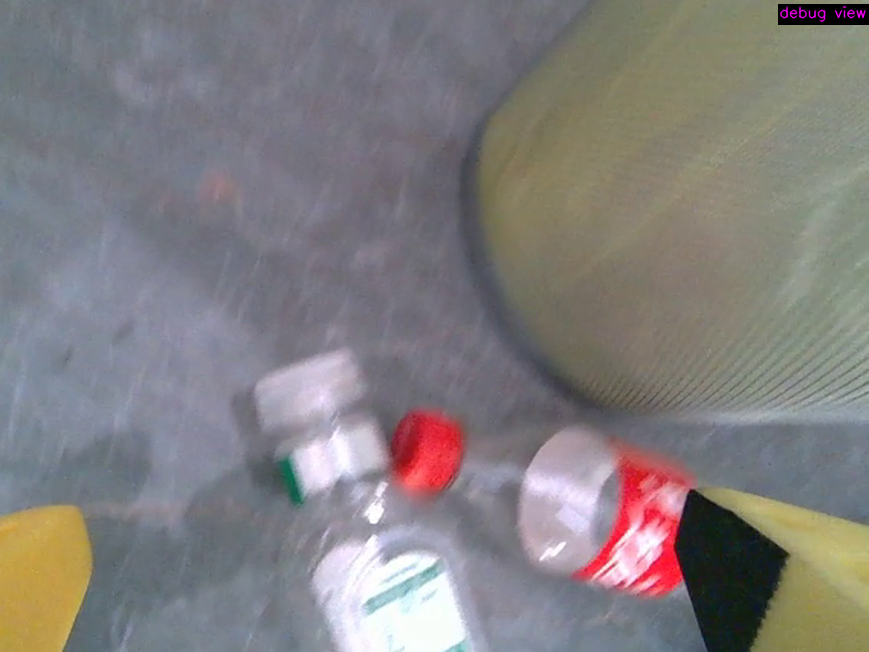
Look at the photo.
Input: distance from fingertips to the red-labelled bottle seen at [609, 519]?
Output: 17.2 cm
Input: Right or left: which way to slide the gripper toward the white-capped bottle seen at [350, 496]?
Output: Left
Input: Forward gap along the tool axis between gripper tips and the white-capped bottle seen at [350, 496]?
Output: 9.4 cm
